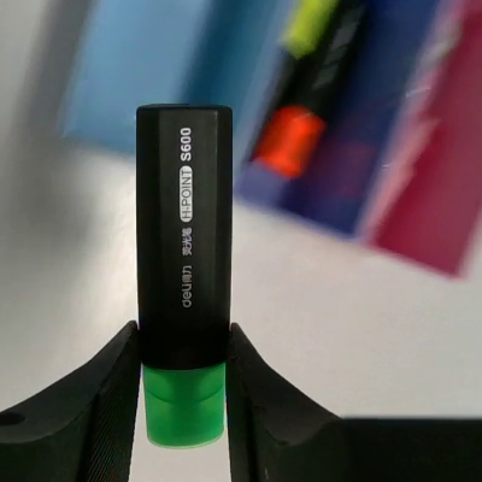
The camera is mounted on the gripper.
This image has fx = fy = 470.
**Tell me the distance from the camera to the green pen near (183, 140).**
About 11.4 cm.

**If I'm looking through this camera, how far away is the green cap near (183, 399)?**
I'd say 13.5 cm.

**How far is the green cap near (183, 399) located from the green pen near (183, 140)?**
Somewhere around 7.1 cm.

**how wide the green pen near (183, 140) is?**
2.5 cm

